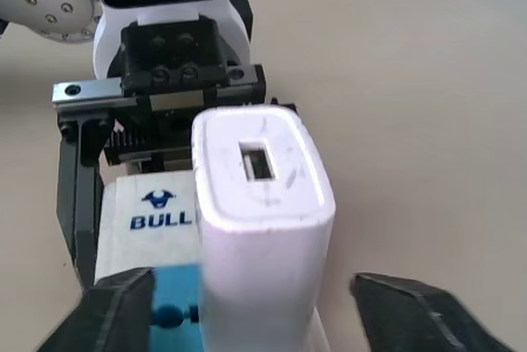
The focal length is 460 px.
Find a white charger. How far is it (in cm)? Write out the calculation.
Pixel: (266, 204)
Endpoints: (201, 244), (330, 238)
Apparent span = sqrt((330 - 201)^2 + (244 - 238)^2) = 129 px
Actual span ≈ 2.5 cm
Distance from the camera = focal length * actual span / apparent span = 460 * 2.5 / 129 = 8.9 cm
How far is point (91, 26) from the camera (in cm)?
24.9
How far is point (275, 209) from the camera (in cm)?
8.8
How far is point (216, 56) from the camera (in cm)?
17.1
